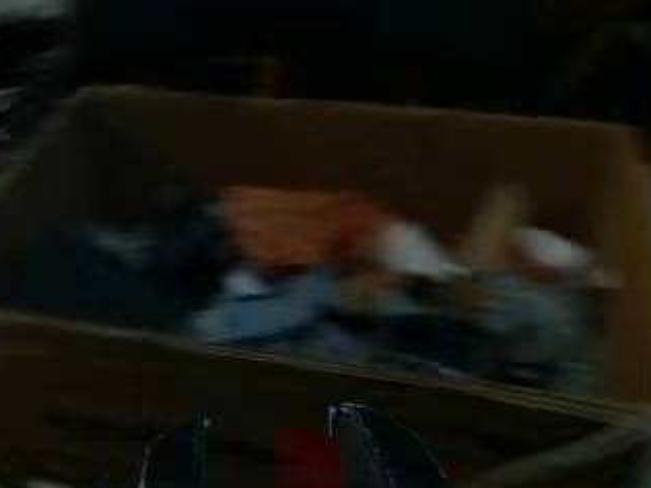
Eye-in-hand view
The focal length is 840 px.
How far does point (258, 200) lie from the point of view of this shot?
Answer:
~28.0 inches
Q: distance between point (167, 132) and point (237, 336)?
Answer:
~10.2 inches
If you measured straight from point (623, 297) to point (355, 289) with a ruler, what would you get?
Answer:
~7.6 inches
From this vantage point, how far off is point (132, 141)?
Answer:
~31.9 inches
